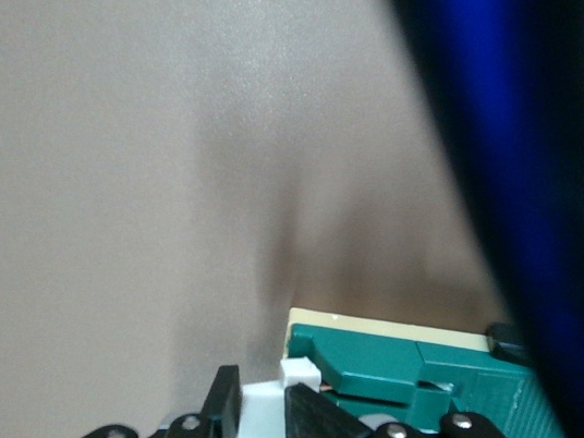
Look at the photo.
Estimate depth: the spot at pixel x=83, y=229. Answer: 186 millimetres
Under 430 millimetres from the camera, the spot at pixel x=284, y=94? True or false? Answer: true
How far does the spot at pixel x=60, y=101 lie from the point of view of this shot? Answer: 177 millimetres
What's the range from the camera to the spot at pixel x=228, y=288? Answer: 188 millimetres
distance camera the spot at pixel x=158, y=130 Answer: 177 millimetres
